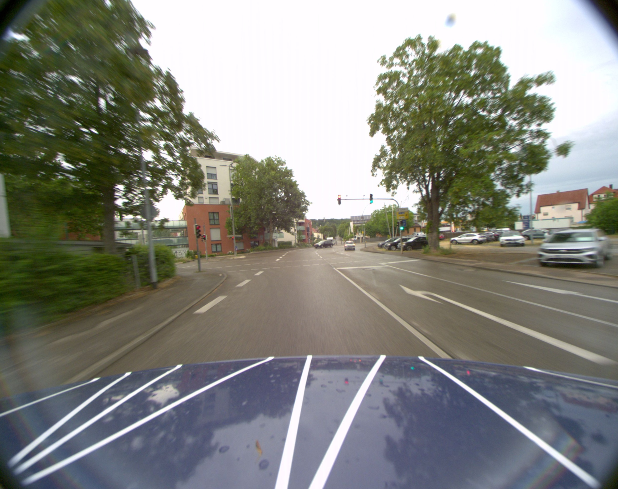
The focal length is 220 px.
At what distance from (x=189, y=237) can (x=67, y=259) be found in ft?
116

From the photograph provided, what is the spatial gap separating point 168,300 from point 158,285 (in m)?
3.15

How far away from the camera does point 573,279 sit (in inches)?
297

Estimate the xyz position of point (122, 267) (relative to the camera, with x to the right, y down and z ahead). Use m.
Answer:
(-5.72, 0.62, 6.62)

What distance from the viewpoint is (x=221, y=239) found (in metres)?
40.0

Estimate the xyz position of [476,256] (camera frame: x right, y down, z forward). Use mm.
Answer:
(12007, 692, 15618)

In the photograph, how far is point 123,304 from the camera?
21.0ft

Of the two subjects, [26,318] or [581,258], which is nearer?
[26,318]

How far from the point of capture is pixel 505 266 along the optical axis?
10725mm

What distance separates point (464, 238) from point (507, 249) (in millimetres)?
10587

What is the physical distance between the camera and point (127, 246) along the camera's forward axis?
12.9 metres

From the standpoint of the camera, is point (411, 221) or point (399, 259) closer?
point (399, 259)

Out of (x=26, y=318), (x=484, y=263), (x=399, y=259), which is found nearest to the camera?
(x=26, y=318)

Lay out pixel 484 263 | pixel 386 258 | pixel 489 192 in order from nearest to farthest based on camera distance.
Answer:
pixel 484 263, pixel 489 192, pixel 386 258

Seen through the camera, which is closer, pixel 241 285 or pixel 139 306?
pixel 139 306

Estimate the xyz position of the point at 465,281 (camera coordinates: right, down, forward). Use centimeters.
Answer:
(584, 130, 818)

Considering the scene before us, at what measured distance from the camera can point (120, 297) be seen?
6418mm

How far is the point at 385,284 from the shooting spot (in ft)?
27.2

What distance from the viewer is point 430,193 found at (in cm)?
1882

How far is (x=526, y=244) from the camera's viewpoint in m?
23.4

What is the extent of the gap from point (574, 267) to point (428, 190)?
10828mm

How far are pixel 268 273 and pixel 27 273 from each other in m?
8.76

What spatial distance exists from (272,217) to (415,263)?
28.6 m
